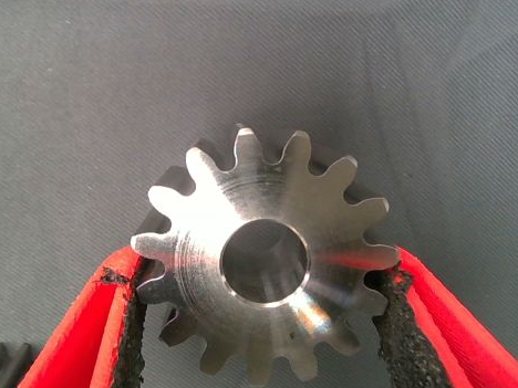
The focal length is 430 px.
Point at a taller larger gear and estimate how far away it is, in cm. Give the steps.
Location: (288, 278)
Edge pixels: (237, 354), (296, 131)
Apparent span = √((296 - 237)² + (354 - 131)²) = 231 px
Physical span ≈ 4.2 cm
Depth = focal length · physical span / apparent span = 430 · 4.2 / 231 = 7.8 cm
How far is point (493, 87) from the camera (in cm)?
12.9
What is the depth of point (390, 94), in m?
0.128
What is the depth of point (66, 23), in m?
0.121
